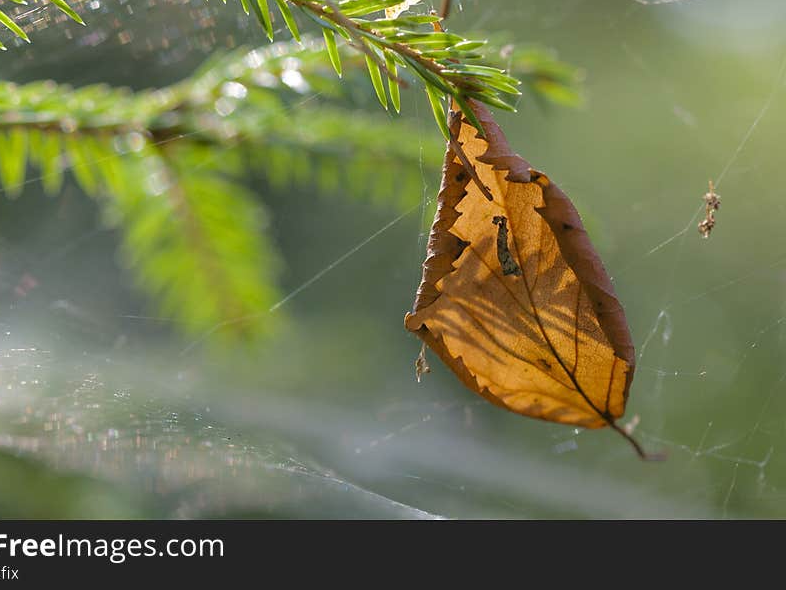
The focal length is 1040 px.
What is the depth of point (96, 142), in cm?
18.3
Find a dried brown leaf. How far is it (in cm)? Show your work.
Pixel: (519, 288)
Edge pixels: (450, 114), (642, 453)
Apparent size = √((642 - 450)² + (453 - 114)²) = 390 px
Physical size ≈ 4.9 cm
Depth = focal length · physical size / apparent size = 1040 · 4.9 / 390 = 13.1 cm
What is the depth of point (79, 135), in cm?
17.9
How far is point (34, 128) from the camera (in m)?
0.170
